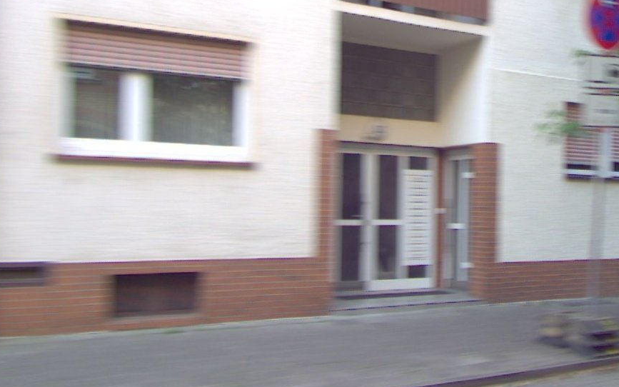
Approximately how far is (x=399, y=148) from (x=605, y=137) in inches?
126

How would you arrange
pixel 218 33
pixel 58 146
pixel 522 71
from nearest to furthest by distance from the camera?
pixel 58 146, pixel 218 33, pixel 522 71

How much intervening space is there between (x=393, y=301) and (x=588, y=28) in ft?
13.6

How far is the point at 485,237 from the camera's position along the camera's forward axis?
9.42 m

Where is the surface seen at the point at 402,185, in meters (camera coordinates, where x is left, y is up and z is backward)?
(-1.41, 0.11, -10.43)

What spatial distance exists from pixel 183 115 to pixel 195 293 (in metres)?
1.95

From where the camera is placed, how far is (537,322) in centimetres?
678

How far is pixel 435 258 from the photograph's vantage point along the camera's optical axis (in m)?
10.7

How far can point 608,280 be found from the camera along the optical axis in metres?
10.3

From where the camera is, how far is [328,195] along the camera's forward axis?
8.53 m

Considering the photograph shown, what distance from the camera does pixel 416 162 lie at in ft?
36.4

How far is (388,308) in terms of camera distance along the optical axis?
28.4 feet

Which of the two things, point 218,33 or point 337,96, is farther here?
point 337,96

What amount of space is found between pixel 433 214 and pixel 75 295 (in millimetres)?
5292

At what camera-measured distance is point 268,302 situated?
8294mm

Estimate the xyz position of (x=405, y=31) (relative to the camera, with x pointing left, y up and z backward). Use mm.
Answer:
(-1366, 2181, -9779)

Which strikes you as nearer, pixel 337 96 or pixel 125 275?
pixel 125 275

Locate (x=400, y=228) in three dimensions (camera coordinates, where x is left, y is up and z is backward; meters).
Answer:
(-1.38, -0.51, -10.43)

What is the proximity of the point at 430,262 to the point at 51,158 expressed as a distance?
557 cm

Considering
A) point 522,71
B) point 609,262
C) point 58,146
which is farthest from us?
point 609,262

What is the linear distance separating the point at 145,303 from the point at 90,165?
152 centimetres

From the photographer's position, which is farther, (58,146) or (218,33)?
(218,33)

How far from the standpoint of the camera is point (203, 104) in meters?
8.48
